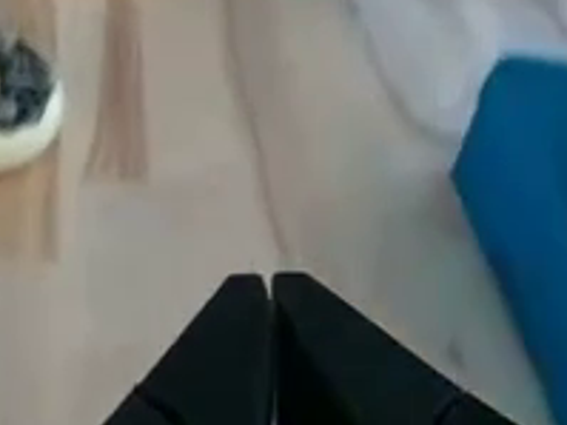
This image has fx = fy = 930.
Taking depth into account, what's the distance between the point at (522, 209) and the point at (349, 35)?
Approx. 17.8 cm.

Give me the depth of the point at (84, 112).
Approx. 43.9 cm.

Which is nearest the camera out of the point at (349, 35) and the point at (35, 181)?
The point at (35, 181).

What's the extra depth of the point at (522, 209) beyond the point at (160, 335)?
Approx. 5.7 cm.

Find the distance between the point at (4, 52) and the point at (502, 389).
Approx. 26.4 cm.

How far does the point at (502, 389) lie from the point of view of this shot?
Approx. 40.9 cm.

